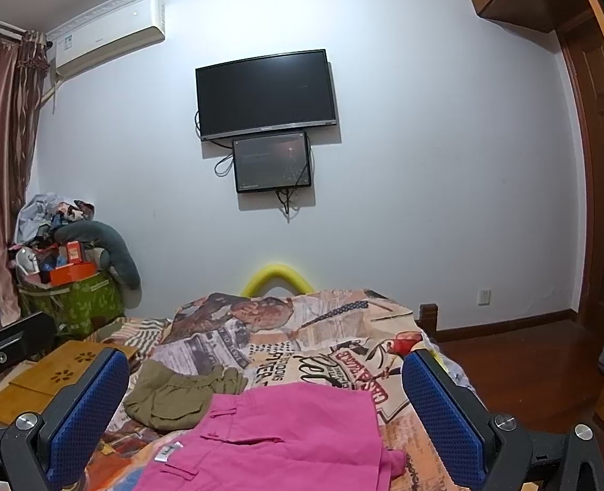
Seen from the camera, pixel (x=213, y=361) lies at a depth of 0.84 meters.
distance from pixel (x=354, y=369) to pixel (x=213, y=361) is roughly 0.40 meters
Comparing pixel (x=446, y=364) and pixel (x=252, y=200), the smaller distance from the camera belongs to pixel (x=446, y=364).
As for pixel (x=217, y=230) and pixel (x=354, y=369), the farther away is pixel (x=217, y=230).
A string stretched from pixel (x=252, y=200) to pixel (x=417, y=186) would measure 0.92 meters.
